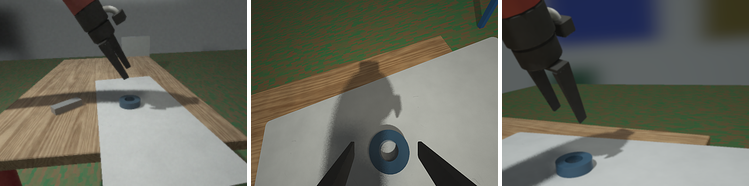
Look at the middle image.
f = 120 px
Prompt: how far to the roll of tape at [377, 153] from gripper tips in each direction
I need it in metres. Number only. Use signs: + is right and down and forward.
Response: (-0.008, 0.043, 0.077)

